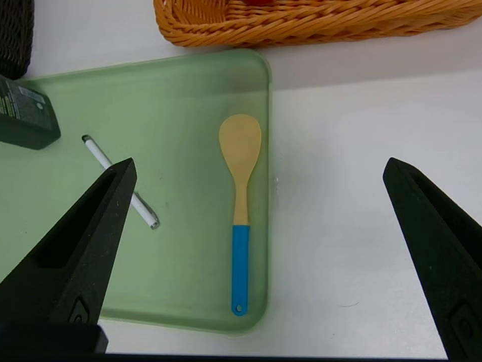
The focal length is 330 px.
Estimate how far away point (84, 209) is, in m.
0.097
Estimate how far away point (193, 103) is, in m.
0.341
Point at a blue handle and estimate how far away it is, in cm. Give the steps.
Location: (240, 229)
Endpoints: (239, 315), (241, 225)
Size in pixels = √((241 - 239)² + (315 - 225)²) = 90 px
Real size ≈ 7.7 cm
Distance = focal length · real size / size in pixels = 330 · 7.7 / 90 = 28.2 cm
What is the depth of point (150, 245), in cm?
32.9
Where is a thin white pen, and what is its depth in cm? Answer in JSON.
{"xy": [146, 216], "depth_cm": 32.7}
